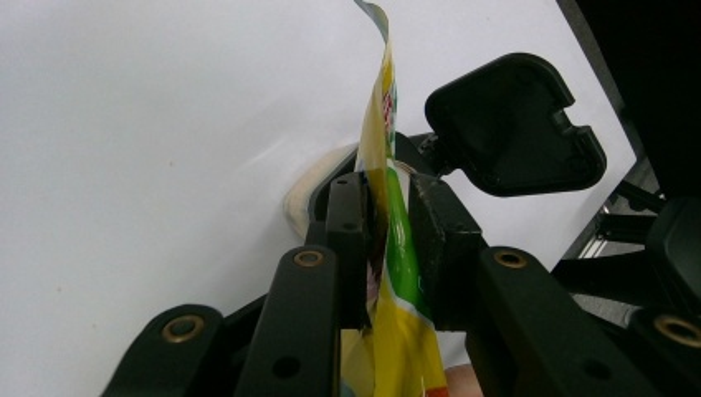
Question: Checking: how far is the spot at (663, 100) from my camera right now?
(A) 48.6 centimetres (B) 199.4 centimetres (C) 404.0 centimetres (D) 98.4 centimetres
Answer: D

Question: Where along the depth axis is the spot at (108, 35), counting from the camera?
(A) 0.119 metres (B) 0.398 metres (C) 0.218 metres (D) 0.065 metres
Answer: C

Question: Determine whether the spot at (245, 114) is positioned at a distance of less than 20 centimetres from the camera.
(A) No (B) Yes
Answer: A

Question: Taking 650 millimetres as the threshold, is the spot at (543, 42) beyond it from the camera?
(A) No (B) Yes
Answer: A

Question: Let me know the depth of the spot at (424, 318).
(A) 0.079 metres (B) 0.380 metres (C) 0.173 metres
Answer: A

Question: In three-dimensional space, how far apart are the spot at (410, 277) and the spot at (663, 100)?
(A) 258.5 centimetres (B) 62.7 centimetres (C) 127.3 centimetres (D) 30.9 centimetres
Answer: C

